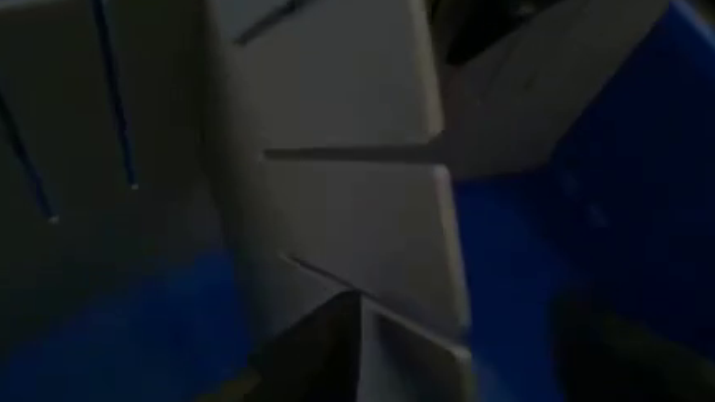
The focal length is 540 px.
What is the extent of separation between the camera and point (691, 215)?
1.103 ft

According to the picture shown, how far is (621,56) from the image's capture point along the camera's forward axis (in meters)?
0.340

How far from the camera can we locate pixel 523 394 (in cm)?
35.9

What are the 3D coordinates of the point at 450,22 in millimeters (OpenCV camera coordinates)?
(43, -81, 243)

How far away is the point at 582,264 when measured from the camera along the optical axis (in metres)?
0.428

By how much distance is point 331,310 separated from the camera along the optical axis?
94mm

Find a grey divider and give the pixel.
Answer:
(356, 167)

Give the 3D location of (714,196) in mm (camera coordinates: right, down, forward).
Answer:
(229, -3, 320)

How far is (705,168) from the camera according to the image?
31.9 cm

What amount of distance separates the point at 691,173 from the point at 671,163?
14mm

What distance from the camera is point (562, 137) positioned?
16.15 inches

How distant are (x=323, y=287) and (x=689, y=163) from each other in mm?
292

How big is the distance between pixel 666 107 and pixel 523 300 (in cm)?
17.2

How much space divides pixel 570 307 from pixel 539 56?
0.809ft

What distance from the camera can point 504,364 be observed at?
0.368 meters
